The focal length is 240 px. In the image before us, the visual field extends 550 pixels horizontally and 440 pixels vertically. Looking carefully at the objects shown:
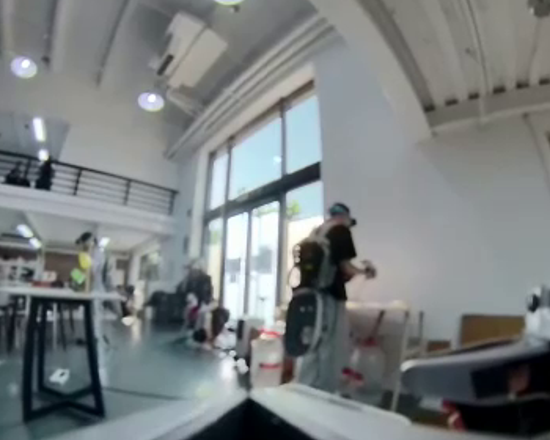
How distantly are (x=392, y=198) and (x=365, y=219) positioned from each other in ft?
1.109

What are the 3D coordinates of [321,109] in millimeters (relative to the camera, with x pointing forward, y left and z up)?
(3301, -653, 1548)

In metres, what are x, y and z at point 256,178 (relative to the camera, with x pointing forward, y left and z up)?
(4.442, 0.324, 0.775)

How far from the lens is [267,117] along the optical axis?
15.374 ft

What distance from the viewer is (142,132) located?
229.65 inches

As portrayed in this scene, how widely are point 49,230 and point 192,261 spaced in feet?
13.509

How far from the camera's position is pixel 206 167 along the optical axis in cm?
576.7

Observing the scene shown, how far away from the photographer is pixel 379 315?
171.8 centimetres

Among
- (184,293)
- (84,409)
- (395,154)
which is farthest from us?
(184,293)

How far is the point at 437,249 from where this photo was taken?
1915 mm

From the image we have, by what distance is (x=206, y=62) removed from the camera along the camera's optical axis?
13.728 feet

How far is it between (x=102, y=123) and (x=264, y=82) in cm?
410.6

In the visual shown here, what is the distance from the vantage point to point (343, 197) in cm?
272.9

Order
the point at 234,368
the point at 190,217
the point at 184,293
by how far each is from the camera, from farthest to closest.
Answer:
the point at 190,217
the point at 184,293
the point at 234,368

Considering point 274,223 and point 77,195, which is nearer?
point 274,223

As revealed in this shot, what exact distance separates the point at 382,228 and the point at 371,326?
962 mm

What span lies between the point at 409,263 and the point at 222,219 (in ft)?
11.540

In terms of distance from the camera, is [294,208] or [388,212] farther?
[294,208]

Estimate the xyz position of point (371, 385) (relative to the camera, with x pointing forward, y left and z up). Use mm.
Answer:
(1449, -770, -1190)

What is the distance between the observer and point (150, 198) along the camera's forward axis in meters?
5.761

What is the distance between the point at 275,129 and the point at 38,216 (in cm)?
535.0

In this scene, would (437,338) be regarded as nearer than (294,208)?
Yes

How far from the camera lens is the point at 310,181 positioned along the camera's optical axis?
11.448 ft
